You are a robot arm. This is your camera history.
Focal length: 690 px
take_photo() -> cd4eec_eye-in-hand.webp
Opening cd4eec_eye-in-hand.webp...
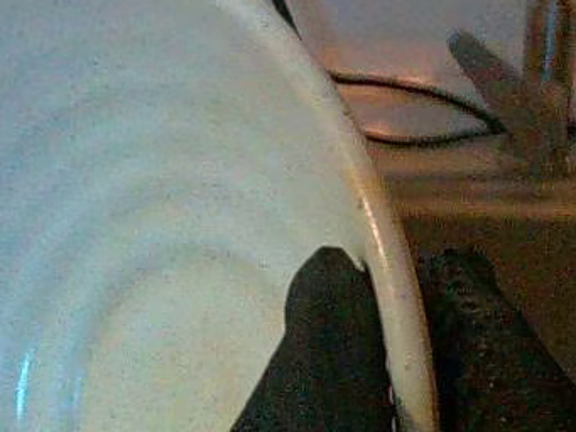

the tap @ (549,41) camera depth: 347 mm
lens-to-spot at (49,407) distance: 159 mm
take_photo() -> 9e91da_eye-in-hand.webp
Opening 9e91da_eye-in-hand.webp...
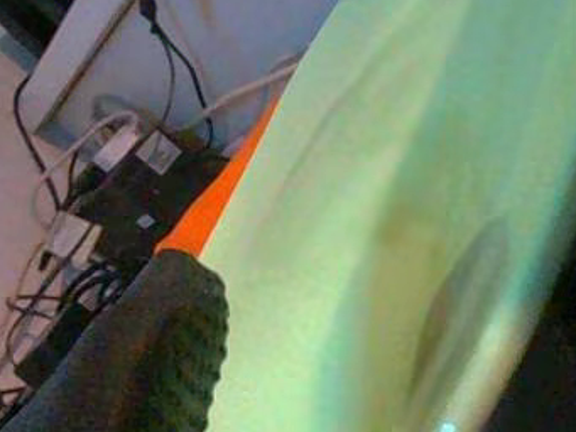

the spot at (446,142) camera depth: 149 mm
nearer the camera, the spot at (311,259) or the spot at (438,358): The spot at (438,358)
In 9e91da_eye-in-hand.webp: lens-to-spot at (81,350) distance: 76 mm
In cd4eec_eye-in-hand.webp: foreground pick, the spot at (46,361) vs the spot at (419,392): The spot at (419,392)
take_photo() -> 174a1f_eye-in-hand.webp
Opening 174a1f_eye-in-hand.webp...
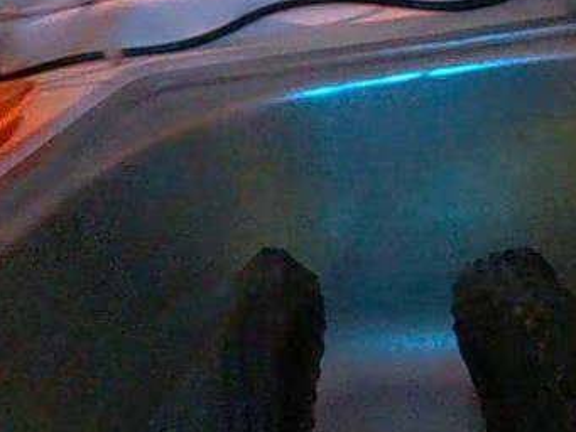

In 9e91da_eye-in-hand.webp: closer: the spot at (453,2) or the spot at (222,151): The spot at (453,2)
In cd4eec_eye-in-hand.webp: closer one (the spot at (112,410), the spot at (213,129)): The spot at (213,129)
